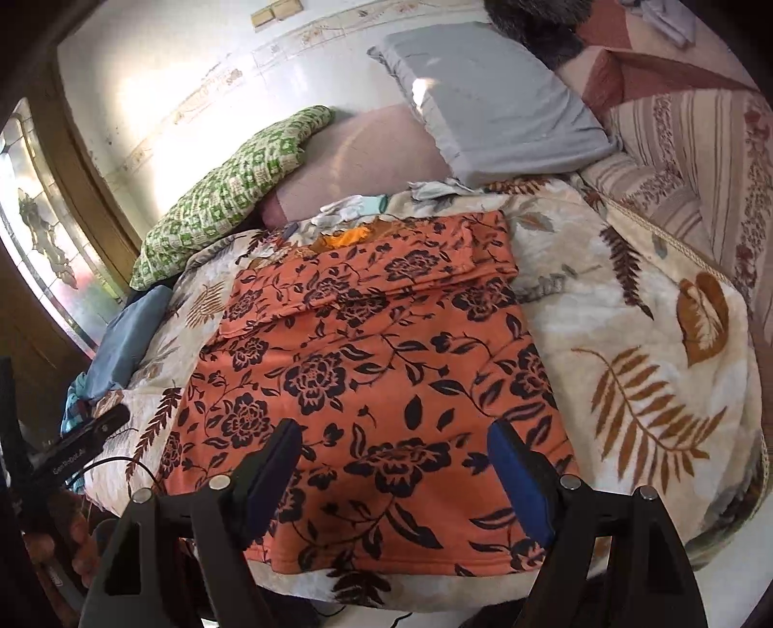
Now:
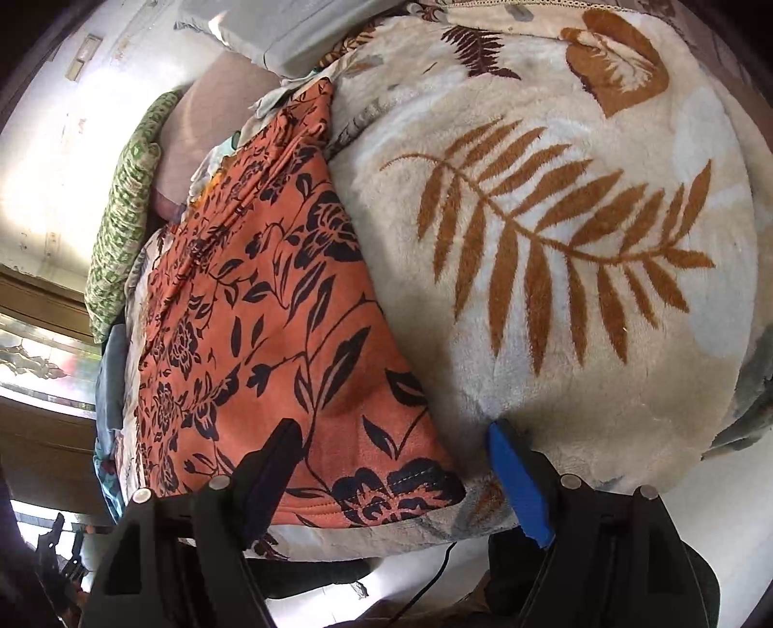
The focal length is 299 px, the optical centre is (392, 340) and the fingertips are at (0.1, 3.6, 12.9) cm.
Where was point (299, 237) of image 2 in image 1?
[511, 370]
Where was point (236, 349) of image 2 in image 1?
[413, 424]
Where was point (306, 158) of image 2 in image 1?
[510, 300]
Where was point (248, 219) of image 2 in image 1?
[437, 312]
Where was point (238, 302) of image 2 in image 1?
[422, 384]
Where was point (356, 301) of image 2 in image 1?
[564, 437]
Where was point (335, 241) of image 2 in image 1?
[547, 391]
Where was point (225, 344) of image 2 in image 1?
[395, 412]
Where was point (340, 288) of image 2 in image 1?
[555, 426]
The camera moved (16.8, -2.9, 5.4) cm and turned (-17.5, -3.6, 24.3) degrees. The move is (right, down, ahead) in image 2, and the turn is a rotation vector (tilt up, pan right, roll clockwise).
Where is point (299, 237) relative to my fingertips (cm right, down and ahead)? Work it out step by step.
In image 1: (511, 370)
Lens distortion: too large to triangulate
Depth by eye ~ 17.7 cm
Right of the camera ~ -6.0 cm
Down from the camera ~ -6.6 cm
From the fingertips = (right, down, depth) - fingertips = (-6.0, -6.6, 17.7) - (0.1, 3.6, 12.9) = (-6.1, -10.2, 4.8) cm
Is that point where the fingertips would close? no
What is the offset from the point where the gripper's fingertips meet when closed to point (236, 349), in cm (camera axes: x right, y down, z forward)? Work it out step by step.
In image 1: (413, 424)
Lens distortion: too large to triangulate
Depth by eye ~ 20.4 cm
Right of the camera ~ -11.8 cm
Down from the camera ~ 0.7 cm
From the fingertips = (right, down, depth) - fingertips = (-11.8, 0.7, 20.4) - (0.1, 3.6, 12.9) = (-11.9, -2.9, 7.5) cm
Is that point where the fingertips would close? no
